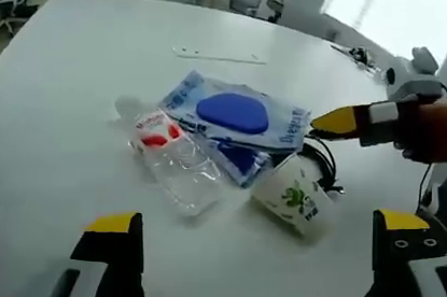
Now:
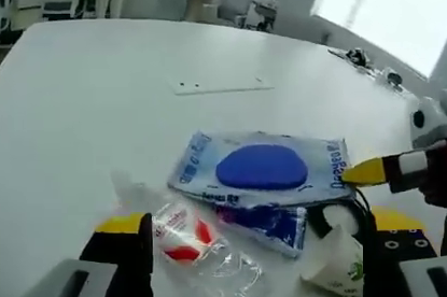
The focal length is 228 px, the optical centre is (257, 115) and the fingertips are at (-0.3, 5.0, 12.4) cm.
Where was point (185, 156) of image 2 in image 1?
[176, 89]
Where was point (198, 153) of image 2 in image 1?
[189, 89]
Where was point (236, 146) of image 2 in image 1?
[219, 91]
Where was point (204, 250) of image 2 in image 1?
[171, 141]
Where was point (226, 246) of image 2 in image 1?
[189, 143]
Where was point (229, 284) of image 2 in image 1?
[185, 182]
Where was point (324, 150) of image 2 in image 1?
[289, 113]
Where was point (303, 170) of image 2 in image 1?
[265, 122]
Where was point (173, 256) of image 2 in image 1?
[147, 143]
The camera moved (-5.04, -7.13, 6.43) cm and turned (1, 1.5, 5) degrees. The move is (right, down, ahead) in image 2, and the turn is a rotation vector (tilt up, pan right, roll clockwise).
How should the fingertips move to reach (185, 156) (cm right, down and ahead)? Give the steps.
Match in image 1: (176, 89)
Lens distortion: small
With the camera's turn undone = (176, 89) rotated by (-1, -1.5, -5) degrees = (168, 100)
Disparity in y = 100 - 156 = -56 px
Pixels from centre = 100 - 115 = -15 px
Depth = (focal length × move down - pixels from centre × move ahead) / disparity = (228 × (-7.13) - (-15) × 6.43) / (-56) = (-1625.64 - (-96.45)) / (-56) = -1529.19 / (-56) = 27.3 cm
Right of the camera ≈ -9.0 cm
Down from the camera ≈ 5.2 cm
From the fingertips = (right, down, depth) - fingertips = (-9.0, 5.2, 27.3) - (-0.3, 5.0, 12.4) = (-8.7, 0.2, 14.9) cm
If I closed now, would that point be between the fingertips? no
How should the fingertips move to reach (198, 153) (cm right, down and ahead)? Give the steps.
Match in image 1: (189, 89)
Lens distortion: small
With the camera's turn undone = (189, 89) rotated by (-1, -1.5, -5) degrees = (181, 99)
Disparity in y = 99 - 153 = -54 px
Pixels from centre = 99 - 115 = -16 px
Depth = (focal length × move down - pixels from centre × move ahead) / disparity = (228 × (-7.13) - (-16) × 6.43) / (-54) = (-1625.64 - (-102.88)) / (-54) = -1522.76 / (-54) = 28.2 cm
Right of the camera ≈ -7.5 cm
Down from the camera ≈ 4.9 cm
From the fingertips = (right, down, depth) - fingertips = (-7.5, 4.9, 28.2) - (-0.3, 5.0, 12.4) = (-7.2, -0.1, 15.8) cm
If I closed now, would that point be between the fingertips? no
